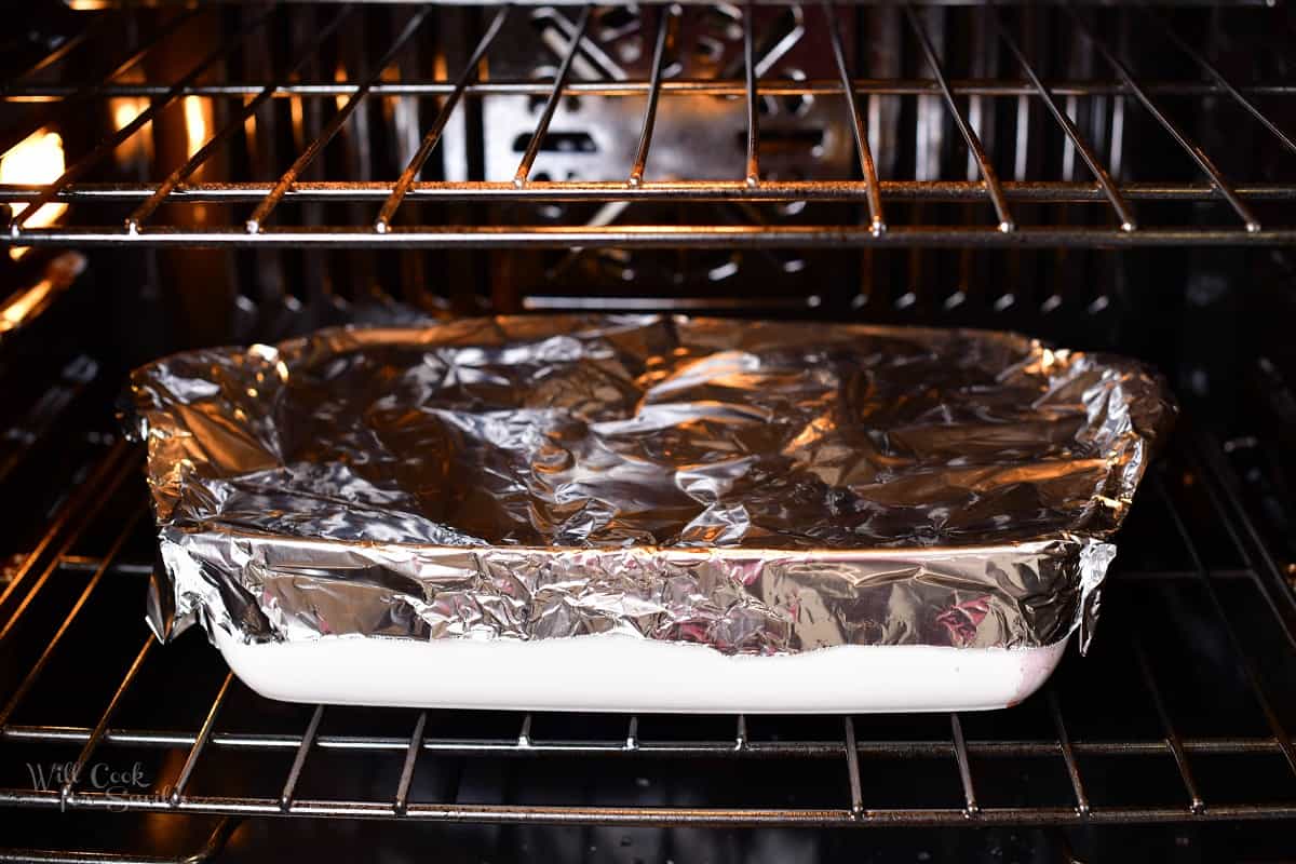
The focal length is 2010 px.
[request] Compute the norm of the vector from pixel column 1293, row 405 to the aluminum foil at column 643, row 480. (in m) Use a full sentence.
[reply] The aluminum foil at column 643, row 480 lies at a distance from pixel column 1293, row 405 of about 0.260 meters.
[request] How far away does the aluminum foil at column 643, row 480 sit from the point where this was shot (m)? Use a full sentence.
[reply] The camera sees the aluminum foil at column 643, row 480 at a depth of 0.727 meters.
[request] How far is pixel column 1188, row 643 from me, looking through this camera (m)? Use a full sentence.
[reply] The camera is separated from pixel column 1188, row 643 by 0.755 meters.
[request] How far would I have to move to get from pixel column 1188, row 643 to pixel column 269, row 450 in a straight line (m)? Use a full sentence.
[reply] The segment joining pixel column 1188, row 643 and pixel column 269, row 450 has a length of 0.349 meters.
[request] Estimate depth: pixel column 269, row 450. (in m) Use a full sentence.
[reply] Relative to the camera, pixel column 269, row 450 sits at a depth of 0.737 meters.
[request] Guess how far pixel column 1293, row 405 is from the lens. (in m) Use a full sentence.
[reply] Pixel column 1293, row 405 lies at roughly 0.783 meters from the camera.
